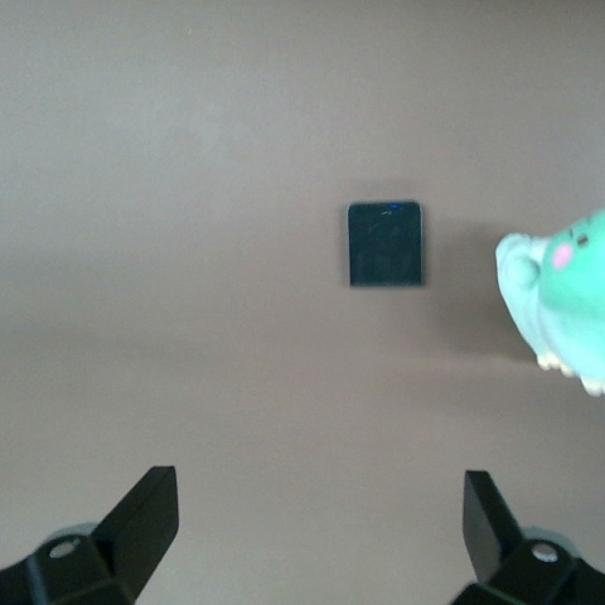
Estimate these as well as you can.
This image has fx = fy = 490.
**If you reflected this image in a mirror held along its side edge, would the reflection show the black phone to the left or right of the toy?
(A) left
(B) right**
(B) right

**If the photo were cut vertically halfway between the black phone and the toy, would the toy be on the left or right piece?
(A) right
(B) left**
(A) right

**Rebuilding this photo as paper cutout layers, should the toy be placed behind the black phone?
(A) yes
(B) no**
(B) no

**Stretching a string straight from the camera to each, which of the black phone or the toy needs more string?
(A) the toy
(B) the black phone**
(B) the black phone

